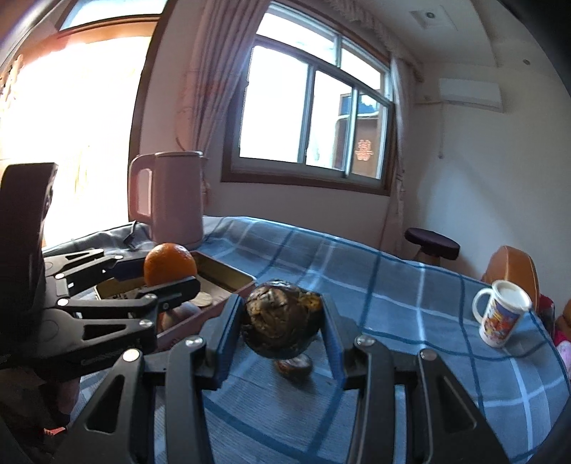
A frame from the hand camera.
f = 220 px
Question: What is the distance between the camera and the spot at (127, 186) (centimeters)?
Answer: Approximately 96.1 centimeters.

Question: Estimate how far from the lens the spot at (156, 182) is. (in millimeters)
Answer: 423 millimeters from the camera.

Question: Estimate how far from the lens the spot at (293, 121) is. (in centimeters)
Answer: Roughly 142.2 centimeters.

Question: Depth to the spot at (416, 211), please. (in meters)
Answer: Close to 2.207 meters.

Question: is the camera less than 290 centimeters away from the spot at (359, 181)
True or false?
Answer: true

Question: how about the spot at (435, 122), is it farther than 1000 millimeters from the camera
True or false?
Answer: true

